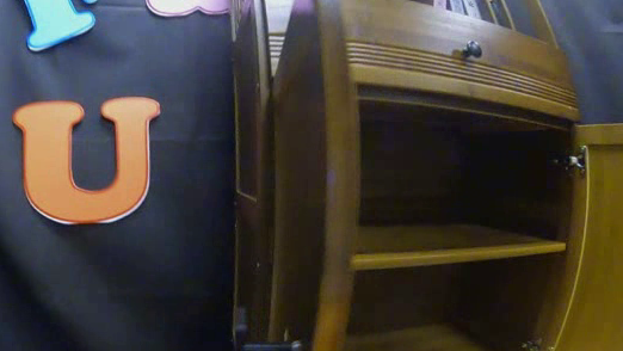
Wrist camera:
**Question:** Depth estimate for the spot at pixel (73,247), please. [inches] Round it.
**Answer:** 26 in

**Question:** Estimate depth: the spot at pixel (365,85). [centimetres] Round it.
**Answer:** 43 cm

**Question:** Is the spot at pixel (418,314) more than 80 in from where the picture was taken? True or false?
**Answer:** false

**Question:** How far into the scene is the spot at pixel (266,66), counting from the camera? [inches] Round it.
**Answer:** 16 in

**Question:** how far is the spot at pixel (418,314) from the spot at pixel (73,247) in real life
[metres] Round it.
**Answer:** 0.80 m

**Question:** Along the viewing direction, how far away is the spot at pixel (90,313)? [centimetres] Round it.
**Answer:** 67 cm

